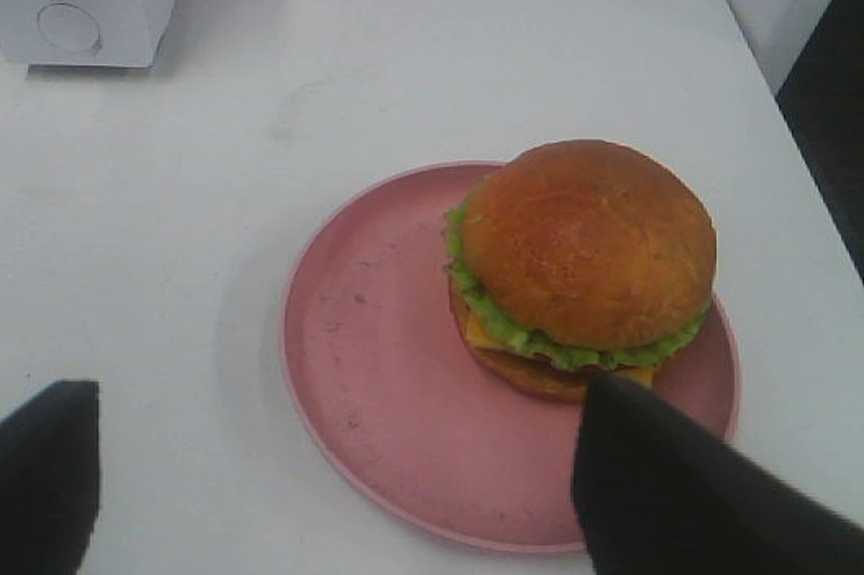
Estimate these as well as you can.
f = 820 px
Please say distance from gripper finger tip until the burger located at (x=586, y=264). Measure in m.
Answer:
0.225 m.
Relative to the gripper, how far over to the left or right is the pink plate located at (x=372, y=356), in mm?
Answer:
Right by 21 mm.
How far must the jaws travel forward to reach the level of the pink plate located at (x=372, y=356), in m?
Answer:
0.245 m.
